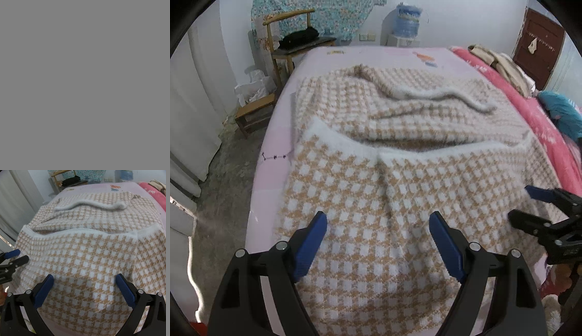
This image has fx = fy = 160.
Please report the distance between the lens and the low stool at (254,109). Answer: 658 mm
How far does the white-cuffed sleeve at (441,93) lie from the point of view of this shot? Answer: 183 mm
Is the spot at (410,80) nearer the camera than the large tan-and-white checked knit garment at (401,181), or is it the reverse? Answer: the large tan-and-white checked knit garment at (401,181)
